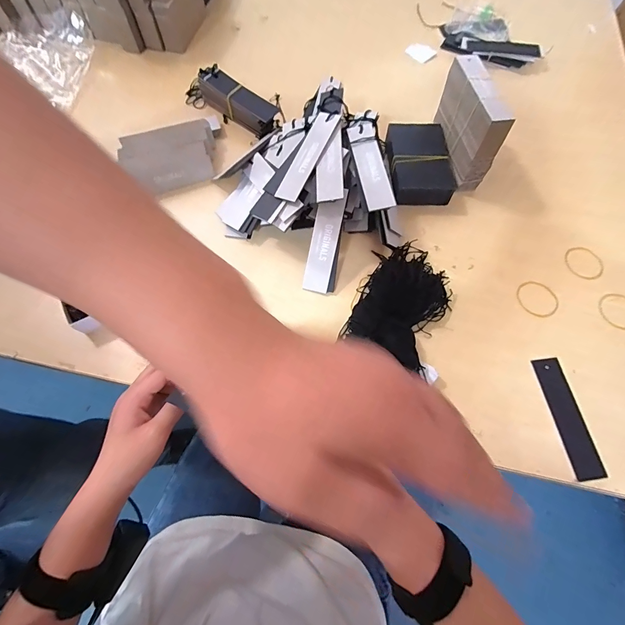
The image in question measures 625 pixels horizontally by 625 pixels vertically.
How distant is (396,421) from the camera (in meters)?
0.13

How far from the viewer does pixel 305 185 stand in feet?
1.32

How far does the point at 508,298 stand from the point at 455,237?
0.10 meters

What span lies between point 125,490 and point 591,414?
48.1 centimetres

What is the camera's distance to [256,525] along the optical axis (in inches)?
18.58

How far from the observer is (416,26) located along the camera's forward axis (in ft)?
2.13

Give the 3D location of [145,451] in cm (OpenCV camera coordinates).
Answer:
(-15.4, 12.8, 31.1)

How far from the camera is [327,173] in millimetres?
400

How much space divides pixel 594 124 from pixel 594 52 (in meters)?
0.22

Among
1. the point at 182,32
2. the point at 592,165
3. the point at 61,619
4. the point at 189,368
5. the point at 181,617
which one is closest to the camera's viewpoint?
the point at 189,368

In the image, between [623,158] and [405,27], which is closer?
[623,158]

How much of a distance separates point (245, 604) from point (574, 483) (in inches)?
14.30

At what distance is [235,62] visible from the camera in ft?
1.93

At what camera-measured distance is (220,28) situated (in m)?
0.63

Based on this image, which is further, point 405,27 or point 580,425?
point 405,27

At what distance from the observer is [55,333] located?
41.8cm

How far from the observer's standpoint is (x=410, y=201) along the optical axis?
0.46 meters

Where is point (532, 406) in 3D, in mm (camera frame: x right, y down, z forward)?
(239, 102, 365)

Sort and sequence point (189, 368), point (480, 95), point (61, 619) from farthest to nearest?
point (480, 95)
point (61, 619)
point (189, 368)

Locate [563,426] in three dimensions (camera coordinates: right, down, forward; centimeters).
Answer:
(26.6, 12.1, 35.7)

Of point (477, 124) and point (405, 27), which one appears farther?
point (405, 27)

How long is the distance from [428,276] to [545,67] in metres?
0.51

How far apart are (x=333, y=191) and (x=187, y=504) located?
46.9 centimetres
